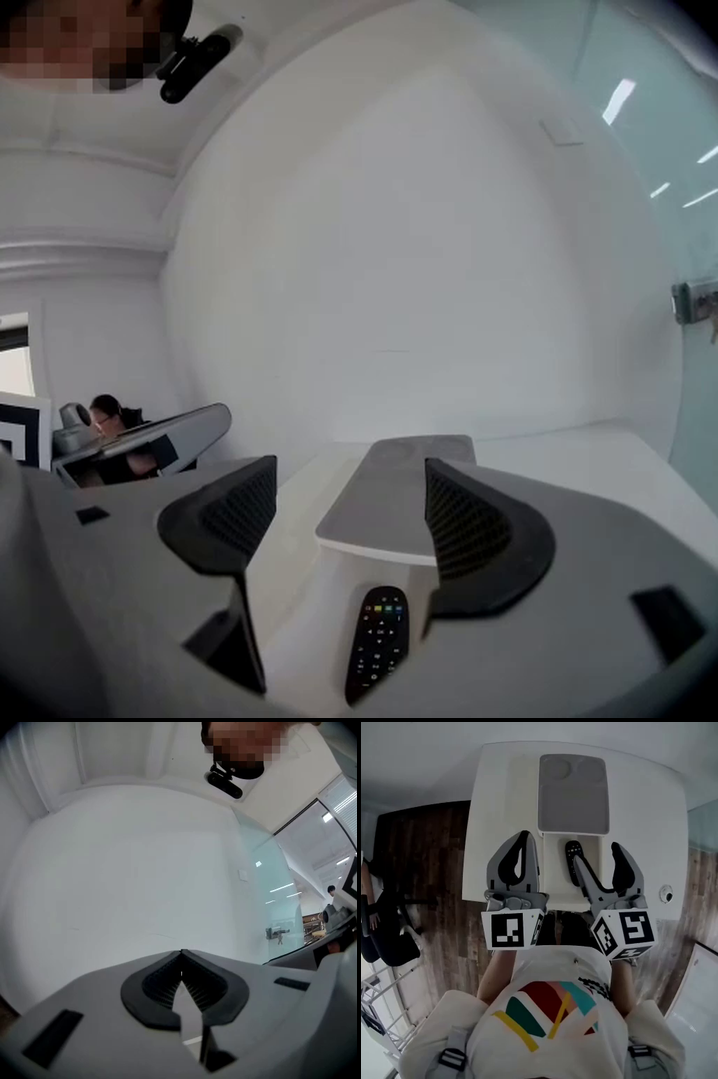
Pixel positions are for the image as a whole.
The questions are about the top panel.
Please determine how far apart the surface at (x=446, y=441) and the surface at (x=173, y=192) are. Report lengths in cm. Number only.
227.8

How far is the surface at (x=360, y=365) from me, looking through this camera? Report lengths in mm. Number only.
588

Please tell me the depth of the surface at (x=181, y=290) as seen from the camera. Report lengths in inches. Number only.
40.6

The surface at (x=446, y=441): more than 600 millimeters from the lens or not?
no

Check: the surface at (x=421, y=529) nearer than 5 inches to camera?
no

